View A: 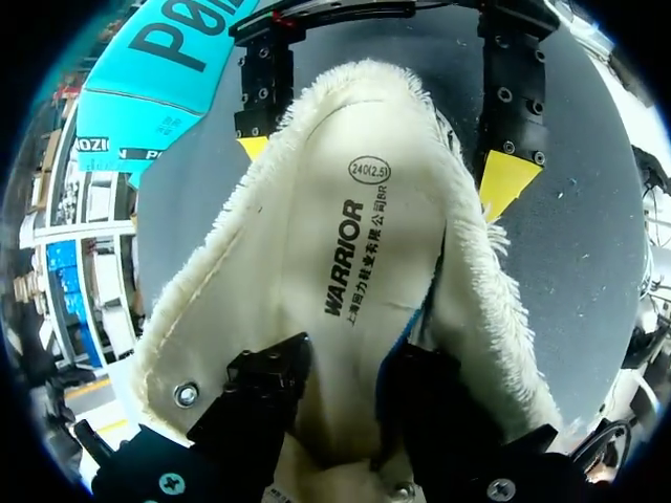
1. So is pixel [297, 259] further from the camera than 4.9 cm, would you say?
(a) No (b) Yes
b
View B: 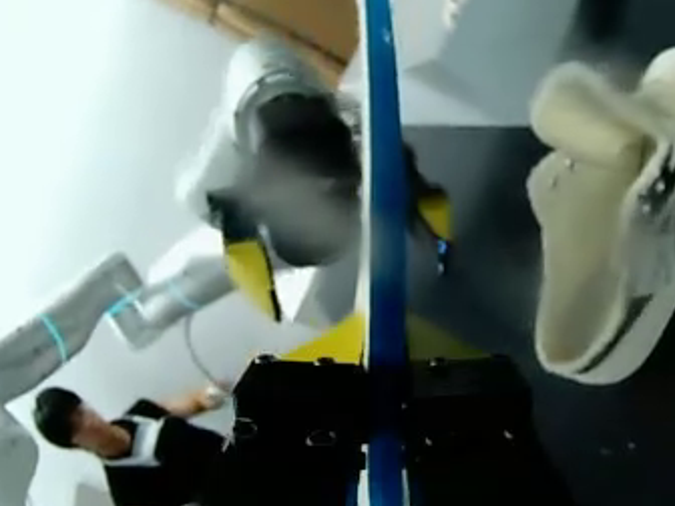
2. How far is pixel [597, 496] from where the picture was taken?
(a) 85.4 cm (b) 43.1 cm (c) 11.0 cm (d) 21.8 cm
d
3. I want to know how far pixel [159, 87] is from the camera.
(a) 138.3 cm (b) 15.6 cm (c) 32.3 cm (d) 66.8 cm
a
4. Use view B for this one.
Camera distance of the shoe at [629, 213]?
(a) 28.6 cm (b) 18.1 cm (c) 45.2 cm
b
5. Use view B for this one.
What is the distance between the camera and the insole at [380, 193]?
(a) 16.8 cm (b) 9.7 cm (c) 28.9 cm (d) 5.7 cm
b
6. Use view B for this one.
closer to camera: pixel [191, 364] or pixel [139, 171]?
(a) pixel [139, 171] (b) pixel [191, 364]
a
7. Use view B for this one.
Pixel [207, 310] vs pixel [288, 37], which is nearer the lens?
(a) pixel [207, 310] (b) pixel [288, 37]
b
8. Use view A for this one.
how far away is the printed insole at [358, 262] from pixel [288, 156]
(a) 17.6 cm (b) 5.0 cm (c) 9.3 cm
b
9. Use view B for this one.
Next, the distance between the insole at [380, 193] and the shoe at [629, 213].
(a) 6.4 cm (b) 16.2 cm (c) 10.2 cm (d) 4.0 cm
b
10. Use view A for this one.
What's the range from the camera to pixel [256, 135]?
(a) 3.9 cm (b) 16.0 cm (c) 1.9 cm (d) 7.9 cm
d
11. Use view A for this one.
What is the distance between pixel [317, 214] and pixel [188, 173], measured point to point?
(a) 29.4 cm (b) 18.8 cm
b
